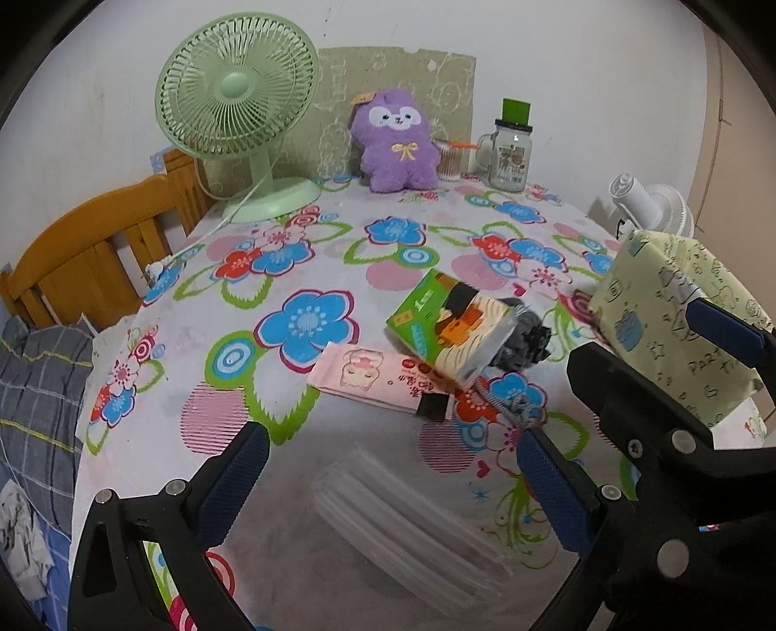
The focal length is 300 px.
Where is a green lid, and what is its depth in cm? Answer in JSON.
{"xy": [515, 112], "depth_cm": 37.8}
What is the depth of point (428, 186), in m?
0.449
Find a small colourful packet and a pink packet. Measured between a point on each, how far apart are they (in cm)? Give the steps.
Small colourful packet: at (448, 323), depth ~ 17.6 cm
Pink packet: at (389, 380), depth ~ 18.3 cm
Offset in the image plane ~ 5.0 cm
Depth offset = 18.3 - 17.6 = 0.7 cm
Distance = sqrt(offset in the image plane**2 + depth offset**2) = sqrt(5.0**2 + 0.7**2) = 5.0 cm
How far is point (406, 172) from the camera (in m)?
0.426
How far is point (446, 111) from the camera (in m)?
0.472
